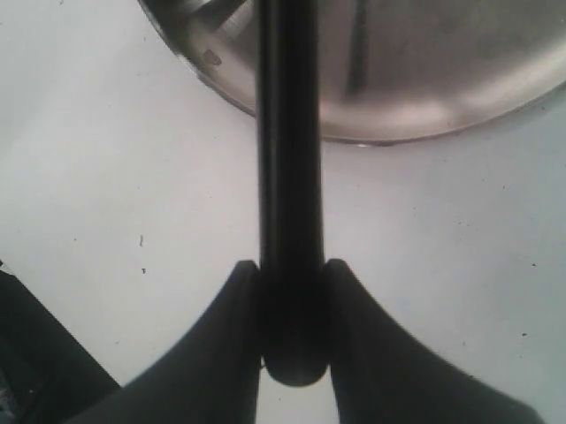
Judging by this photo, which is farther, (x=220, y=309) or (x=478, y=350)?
(x=478, y=350)

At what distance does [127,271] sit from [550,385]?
237 mm

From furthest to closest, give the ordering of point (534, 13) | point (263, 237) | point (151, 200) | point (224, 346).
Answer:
point (151, 200)
point (534, 13)
point (263, 237)
point (224, 346)

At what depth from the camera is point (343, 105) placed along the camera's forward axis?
0.218 m

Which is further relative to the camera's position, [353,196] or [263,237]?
[353,196]

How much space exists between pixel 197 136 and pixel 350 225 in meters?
0.097

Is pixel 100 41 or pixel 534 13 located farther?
pixel 100 41

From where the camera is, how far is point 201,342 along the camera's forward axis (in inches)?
3.34

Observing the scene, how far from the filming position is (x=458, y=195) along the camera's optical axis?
8.48 inches

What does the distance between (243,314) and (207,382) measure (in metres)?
0.029

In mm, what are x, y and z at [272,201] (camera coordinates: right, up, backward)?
(-2, -2, -109)

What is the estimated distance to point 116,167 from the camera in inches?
10.04

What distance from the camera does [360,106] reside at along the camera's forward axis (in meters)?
0.217

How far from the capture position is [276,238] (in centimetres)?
10.9

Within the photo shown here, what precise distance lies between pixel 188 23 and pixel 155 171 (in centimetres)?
8.3

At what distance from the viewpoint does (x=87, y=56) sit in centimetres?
24.8

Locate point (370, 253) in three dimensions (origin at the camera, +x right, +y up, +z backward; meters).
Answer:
(0.047, -0.032, -0.230)

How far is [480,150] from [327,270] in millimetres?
130

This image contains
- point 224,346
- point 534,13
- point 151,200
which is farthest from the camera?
point 151,200

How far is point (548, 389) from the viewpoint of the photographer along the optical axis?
22.0 centimetres

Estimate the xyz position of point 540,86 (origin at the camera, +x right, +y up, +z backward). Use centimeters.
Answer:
(11.7, 4.9, -19.8)

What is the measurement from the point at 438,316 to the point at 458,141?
0.296ft

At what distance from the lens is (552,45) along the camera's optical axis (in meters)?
0.195
